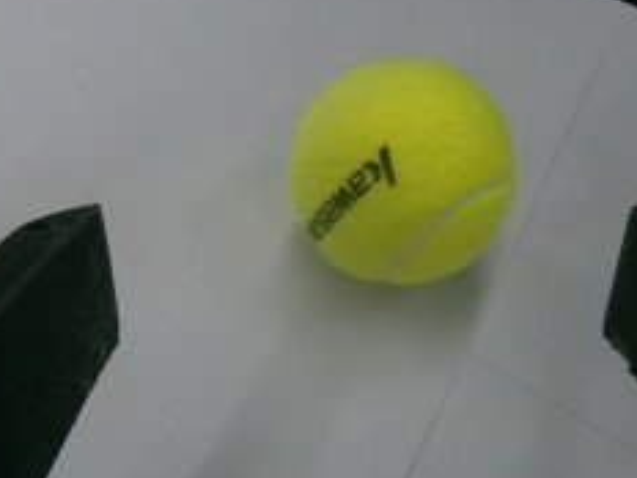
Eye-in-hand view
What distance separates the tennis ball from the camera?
0.150 m
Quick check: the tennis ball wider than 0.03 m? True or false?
True
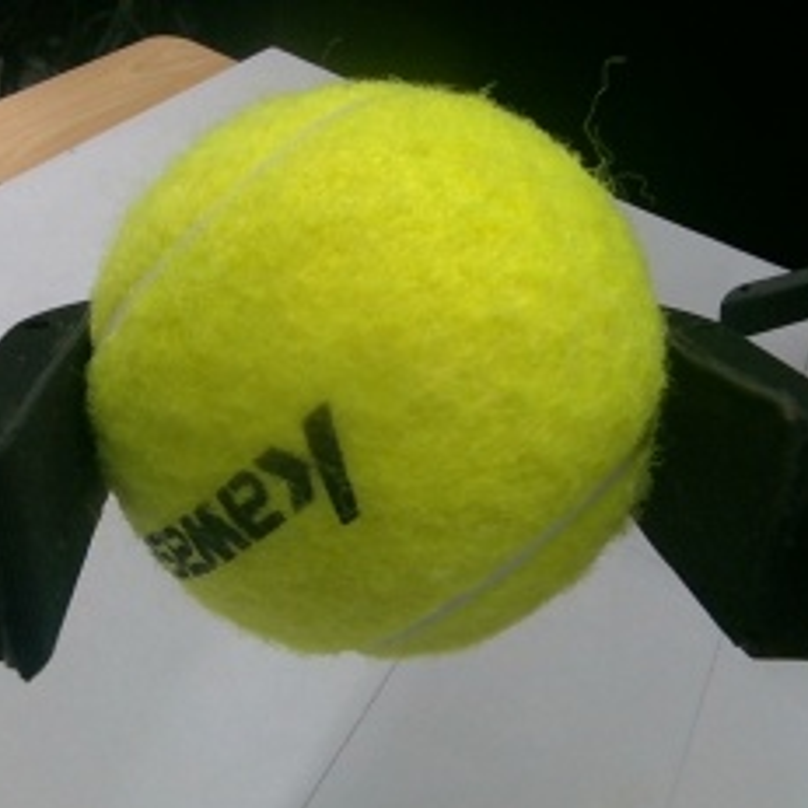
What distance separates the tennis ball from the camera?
0.075 m
